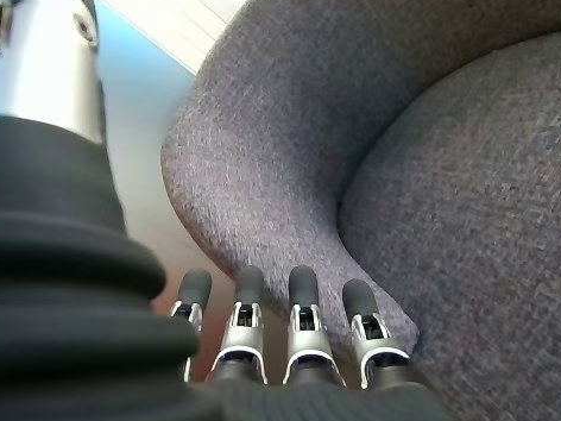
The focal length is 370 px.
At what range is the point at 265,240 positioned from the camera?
0.486 metres

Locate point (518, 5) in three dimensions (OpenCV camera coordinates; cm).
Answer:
(36.9, -32.1, 59.5)

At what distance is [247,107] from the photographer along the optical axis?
0.761 meters

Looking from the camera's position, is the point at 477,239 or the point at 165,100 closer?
the point at 477,239

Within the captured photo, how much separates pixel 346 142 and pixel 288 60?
214 millimetres

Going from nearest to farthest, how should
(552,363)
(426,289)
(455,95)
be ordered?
(552,363) < (426,289) < (455,95)

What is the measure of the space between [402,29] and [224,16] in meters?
1.166

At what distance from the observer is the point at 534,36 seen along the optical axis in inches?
24.33

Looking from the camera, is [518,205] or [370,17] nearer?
[518,205]

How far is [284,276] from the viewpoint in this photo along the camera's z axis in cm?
44.4

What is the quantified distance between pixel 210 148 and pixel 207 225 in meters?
0.229

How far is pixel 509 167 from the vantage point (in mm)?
490

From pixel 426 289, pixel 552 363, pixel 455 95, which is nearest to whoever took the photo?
pixel 552 363

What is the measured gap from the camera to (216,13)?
1624 mm

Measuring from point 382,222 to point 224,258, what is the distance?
290 millimetres

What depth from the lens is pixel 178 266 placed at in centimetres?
96.7

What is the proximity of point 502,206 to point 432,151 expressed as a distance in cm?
19.4

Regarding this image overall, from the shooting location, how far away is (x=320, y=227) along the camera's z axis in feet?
2.110

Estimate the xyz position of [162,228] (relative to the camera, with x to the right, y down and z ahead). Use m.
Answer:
(-0.303, 0.045, 0.930)

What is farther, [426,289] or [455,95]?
[455,95]

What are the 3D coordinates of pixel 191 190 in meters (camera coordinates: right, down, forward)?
(-0.138, -0.031, 0.561)

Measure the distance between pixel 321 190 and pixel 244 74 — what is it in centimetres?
29.7

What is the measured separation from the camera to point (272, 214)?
22.61 inches
